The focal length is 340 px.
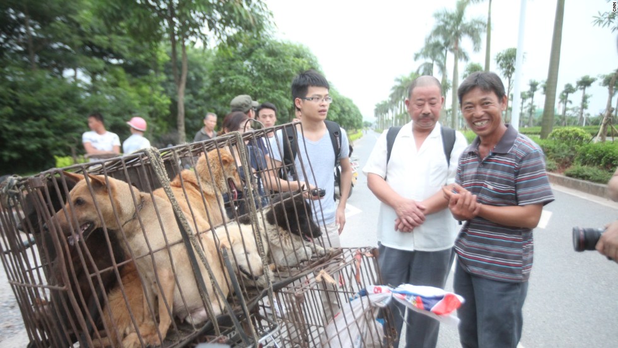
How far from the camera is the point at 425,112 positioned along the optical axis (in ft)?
7.38

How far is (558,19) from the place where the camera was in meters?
12.9

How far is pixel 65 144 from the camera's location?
9.03m

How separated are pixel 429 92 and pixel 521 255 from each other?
3.66 ft

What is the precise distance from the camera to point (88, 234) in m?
1.52

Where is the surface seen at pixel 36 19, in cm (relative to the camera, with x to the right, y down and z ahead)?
(-760, -432, 938)

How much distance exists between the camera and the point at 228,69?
1723 centimetres

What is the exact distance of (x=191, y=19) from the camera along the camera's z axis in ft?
26.4

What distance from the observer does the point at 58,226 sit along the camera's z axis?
122 centimetres

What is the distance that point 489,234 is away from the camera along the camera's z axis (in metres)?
1.94

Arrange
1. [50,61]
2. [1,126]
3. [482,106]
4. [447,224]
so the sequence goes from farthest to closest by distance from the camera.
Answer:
[50,61] → [1,126] → [447,224] → [482,106]

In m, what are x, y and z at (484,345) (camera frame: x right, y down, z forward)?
(1.01, 0.98, 1.93)

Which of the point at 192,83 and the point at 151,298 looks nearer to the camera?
the point at 151,298

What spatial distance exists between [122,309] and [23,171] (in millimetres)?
9822

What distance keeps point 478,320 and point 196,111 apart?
20997 millimetres

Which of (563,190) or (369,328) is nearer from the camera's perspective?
(369,328)

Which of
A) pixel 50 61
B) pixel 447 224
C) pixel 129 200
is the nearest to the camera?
pixel 129 200

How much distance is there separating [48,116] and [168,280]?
9.69 meters

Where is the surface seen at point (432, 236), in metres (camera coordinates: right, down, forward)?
(0.84, 0.43, 2.30)

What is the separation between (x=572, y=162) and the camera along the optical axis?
1083 centimetres

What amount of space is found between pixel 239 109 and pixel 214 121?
1725 millimetres

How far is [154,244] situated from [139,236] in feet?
0.31

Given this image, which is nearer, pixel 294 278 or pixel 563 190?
pixel 294 278
